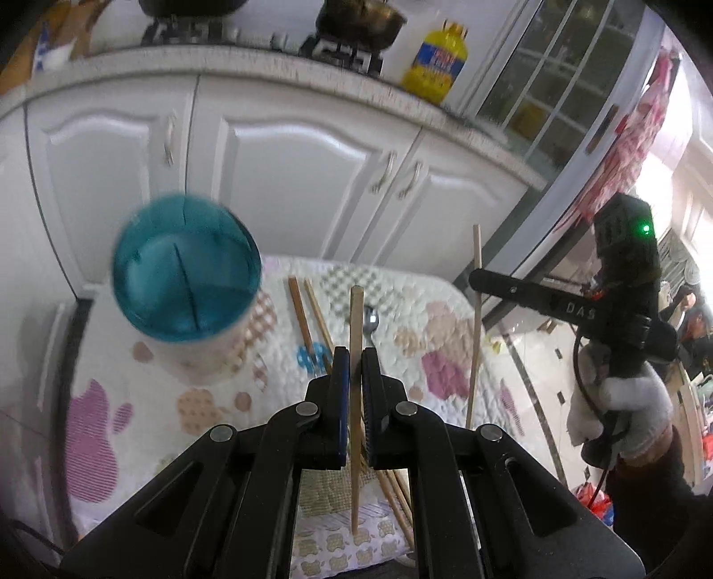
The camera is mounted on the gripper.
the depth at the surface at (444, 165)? About 0.574 metres.
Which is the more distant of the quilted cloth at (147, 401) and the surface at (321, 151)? The surface at (321, 151).
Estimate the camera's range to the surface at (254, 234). About 0.611 metres.
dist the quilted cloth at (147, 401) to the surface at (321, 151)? About 0.502 metres.
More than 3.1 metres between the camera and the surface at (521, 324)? No.
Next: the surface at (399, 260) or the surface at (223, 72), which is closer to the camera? The surface at (223, 72).
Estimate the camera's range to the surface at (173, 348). About 0.153 metres.
